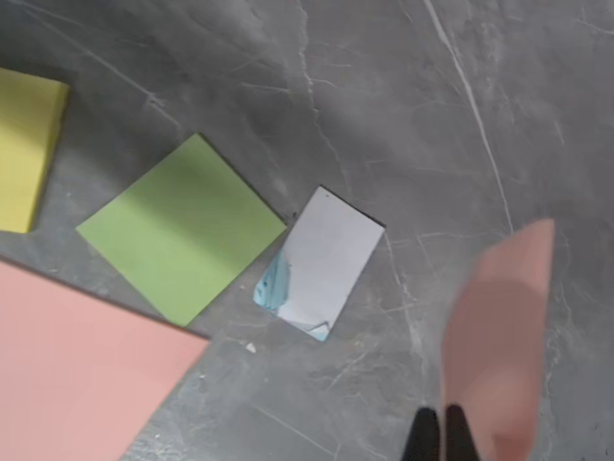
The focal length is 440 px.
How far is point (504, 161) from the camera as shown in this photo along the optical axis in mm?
305

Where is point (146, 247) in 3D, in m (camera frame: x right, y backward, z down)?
(-0.085, -0.287, 0.007)

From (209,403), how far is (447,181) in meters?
0.196

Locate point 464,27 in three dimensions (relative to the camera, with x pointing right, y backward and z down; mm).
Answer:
(118, -304, -144)

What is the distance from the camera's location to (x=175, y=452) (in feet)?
0.939

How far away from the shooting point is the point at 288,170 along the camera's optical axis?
0.963 ft

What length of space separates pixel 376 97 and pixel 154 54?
0.138m

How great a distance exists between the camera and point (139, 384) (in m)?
0.285

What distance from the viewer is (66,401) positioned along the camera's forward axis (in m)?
0.283

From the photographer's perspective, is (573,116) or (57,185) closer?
(57,185)

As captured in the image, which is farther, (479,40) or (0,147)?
(479,40)

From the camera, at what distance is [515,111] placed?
30.6 centimetres

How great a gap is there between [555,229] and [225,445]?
0.852 feet

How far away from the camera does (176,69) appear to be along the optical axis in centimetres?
29.0

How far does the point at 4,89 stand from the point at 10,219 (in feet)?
0.205

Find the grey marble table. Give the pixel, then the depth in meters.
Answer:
(457, 3), 0.304 meters

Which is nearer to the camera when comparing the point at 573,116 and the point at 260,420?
the point at 260,420

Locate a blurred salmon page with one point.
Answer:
(502, 341)

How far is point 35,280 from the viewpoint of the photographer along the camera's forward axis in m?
0.282
